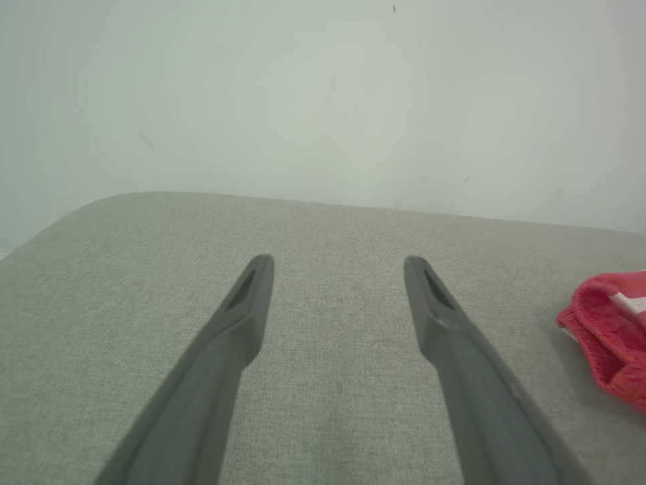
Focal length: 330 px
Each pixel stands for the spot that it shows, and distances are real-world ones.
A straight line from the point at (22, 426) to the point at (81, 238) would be 22 cm long.
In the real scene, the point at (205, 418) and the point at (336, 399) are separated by 15 cm, point to point.
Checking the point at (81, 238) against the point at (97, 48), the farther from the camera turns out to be the point at (97, 48).
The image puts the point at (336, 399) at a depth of 19 cm.
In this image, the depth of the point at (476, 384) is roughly 7 cm.
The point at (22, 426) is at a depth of 17 cm.
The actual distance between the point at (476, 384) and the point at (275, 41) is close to 58 cm.
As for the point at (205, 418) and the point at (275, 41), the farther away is the point at (275, 41).
